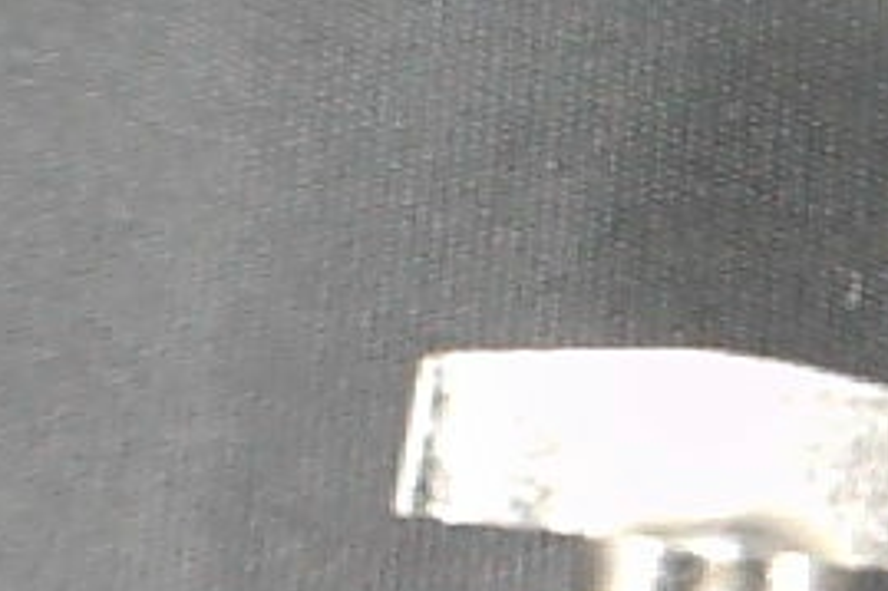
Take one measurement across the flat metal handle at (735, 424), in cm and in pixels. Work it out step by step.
Physical size ≈ 1.2 cm
Endpoints: (724, 528), (744, 355)
Size in pixels = √((744 − 724)² + (528 − 355)²) = 174 px
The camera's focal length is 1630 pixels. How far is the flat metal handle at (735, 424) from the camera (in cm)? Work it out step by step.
Depth = focal length × physical size ÷ size in pixels = 1630 × 1.2 ÷ 174 = 11.2 cm
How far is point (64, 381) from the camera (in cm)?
22.9
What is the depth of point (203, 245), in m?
0.23
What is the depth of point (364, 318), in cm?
22.9
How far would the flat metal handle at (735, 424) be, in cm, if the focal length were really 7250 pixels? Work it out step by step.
Depth = focal length × physical size ÷ size in pixels = 7250 × 1.2 ÷ 174 = 50.0 cm
